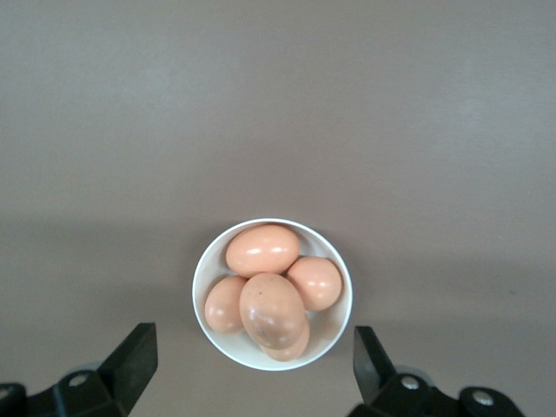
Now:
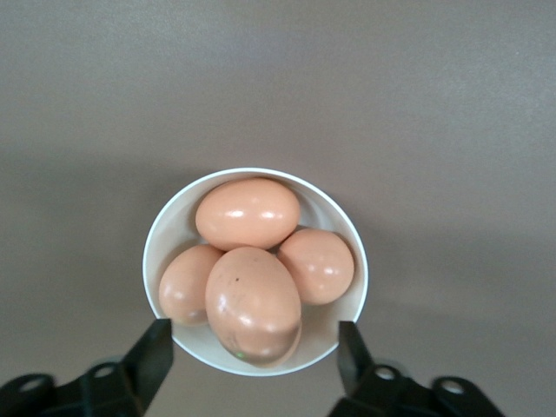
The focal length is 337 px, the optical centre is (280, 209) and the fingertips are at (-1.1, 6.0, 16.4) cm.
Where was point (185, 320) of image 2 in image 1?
[225, 329]
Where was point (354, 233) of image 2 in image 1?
[337, 257]
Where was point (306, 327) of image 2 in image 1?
[311, 327]
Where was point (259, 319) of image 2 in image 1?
[278, 320]
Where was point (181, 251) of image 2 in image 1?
[217, 282]
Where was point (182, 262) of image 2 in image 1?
[219, 290]
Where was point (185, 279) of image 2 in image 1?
[223, 301]
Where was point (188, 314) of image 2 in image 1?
[227, 325]
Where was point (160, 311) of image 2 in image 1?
[206, 326]
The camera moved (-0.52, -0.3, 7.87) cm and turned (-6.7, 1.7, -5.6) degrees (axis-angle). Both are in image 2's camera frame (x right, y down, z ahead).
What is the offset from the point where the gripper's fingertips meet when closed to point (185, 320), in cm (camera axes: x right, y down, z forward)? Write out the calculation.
Match in image 1: (225, 329)
Lens distortion: small
Corrected for the turn = (225, 329) rotated by (6.7, -1.7, 5.6) degrees = (207, 281)
Disparity in y = 281 - 320 = -39 px
Pixels from centre = 281 - 209 = 72 px
Depth = (focal length * move down - pixels from centre * move ahead) / disparity = (337 * (-0.3) - 72 * 7.87) / (-39) = (-101.1 - 566.64) / (-39) = -667.74 / (-39) = 17.1 cm
Right of the camera = (x - centre x) * depth / focal length = (185 - 280) * 17.1 / 337 = -4.8 cm
Down from the camera = (y - centre y) * depth / focal length = (320 - 209) * 17.1 / 337 = 5.6 cm
Offset = (right, down, depth) - fingertips = (-4.8, 5.6, 17.1) - (-1.1, 6.0, 16.4) = (-3.7, -0.4, 0.7) cm
Between the fingers? maybe
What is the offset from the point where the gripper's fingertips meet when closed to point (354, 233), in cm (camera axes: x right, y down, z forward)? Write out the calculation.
Match in image 1: (337, 257)
Lens distortion: small
Corrected for the turn = (337, 257) rotated by (6.7, -1.7, 5.6) degrees = (323, 222)
Disparity in x = 323 - 354 = -31 px
Pixels from centre = 323 - 280 = 43 px
Depth = (focal length * move right - pixels from centre * move ahead) / disparity = (337 * (-0.52) - 43 * 7.87) / (-31) = (-175.24 - 338.41) / (-31) = -513.65 / (-31) = 16.6 cm
Right of the camera = (x - centre x) * depth / focal length = (354 - 280) * 16.6 / 337 = 3.6 cm
Down from the camera = (y - centre y) * depth / focal length = (233 - 209) * 16.6 / 337 = 1.2 cm
Offset = (right, down, depth) - fingertips = (3.6, 1.2, 16.6) - (-1.1, 6.0, 16.4) = (4.7, -4.8, 0.2) cm
Between the fingers? no
